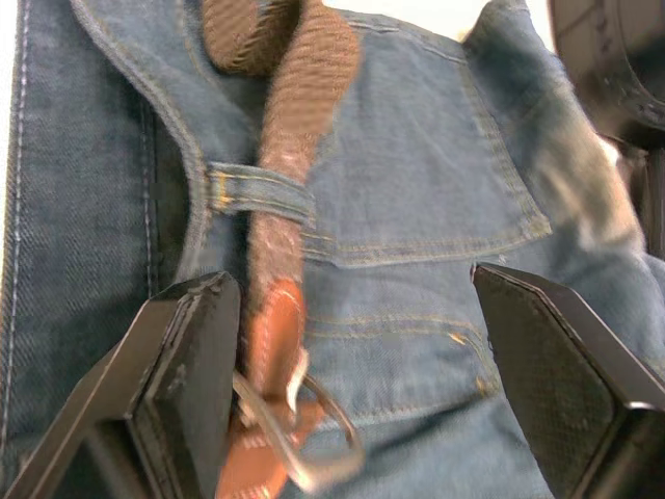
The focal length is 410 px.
Between the surface at 586,396 and the belt at 296,104, the object deeper in the scene is the belt at 296,104.
When the surface at 21,20 and the surface at 232,19 are compared by camera distance, the farther is the surface at 232,19.
Ranking the surface at 283,108 and the surface at 364,395 by depth, the farther comes out as the surface at 364,395.
As the crow flies, the surface at 364,395 to the belt at 296,104 is 10.8cm.
The camera is separated from the surface at 433,388 by 17.8cm.
